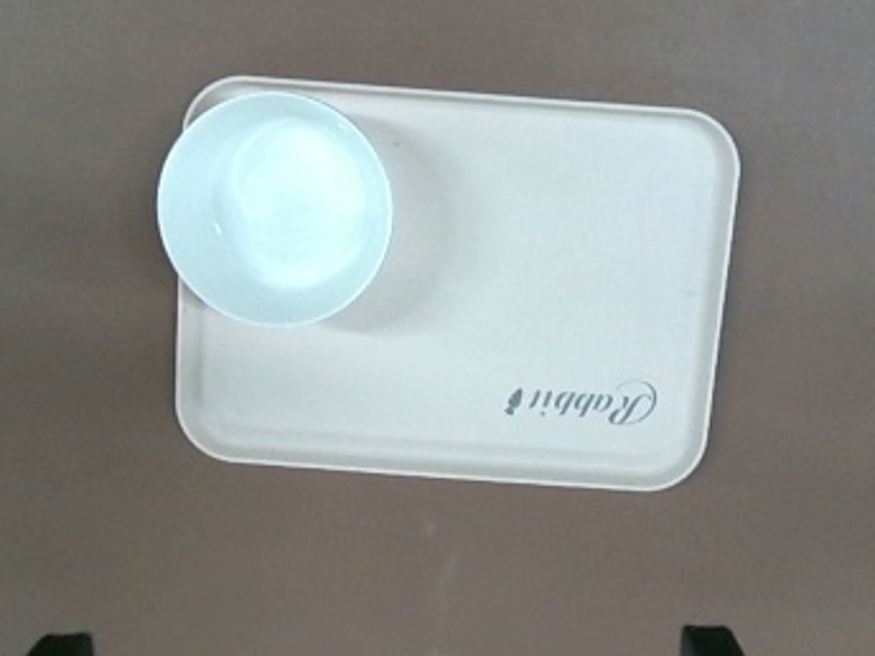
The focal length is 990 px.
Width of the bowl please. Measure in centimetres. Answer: 11.9 cm
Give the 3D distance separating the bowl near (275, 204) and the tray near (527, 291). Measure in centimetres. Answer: 14.9 cm
